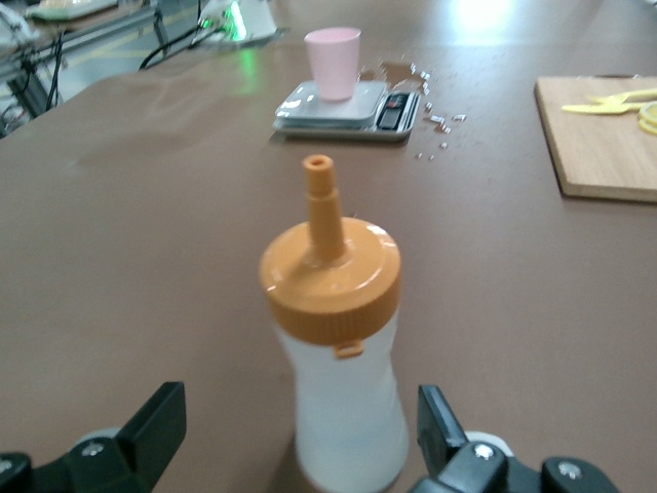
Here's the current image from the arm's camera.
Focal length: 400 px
Measured in the wrist cam image, the bottle located at (332, 269)'s vertical distance from the end effector's aim line is 5.4 cm up.
The lateral move that lines the hand up with the bottle located at (332, 269) is 1.1 cm to the right.
